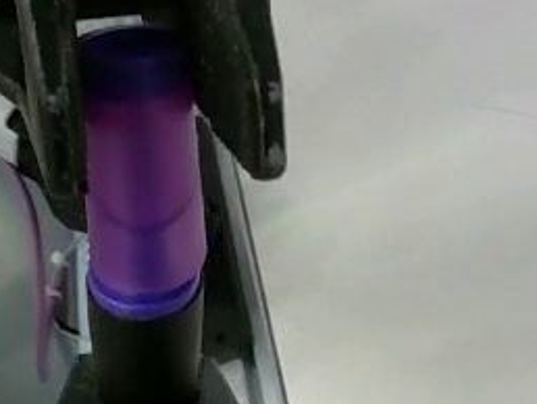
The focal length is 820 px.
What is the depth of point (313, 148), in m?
0.517
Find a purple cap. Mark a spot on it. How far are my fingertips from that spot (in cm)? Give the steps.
Where the fingertips would meet: pixel (155, 378), depth ≈ 14.9 cm
Purple cap: pixel (144, 188), depth ≈ 9.4 cm
Forward = object depth - fingertip depth = 9.4 - 14.9 = -5.5 cm
Right of the fingertips ≈ -0.1 cm
Down from the fingertips ≈ -3.0 cm
Distance = √(forward² + right² + down²) = √((-5.5)² + (-0.1)² + (-3.0)²) = 6.3 cm
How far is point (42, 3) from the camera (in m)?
0.077
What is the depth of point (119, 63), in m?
0.088
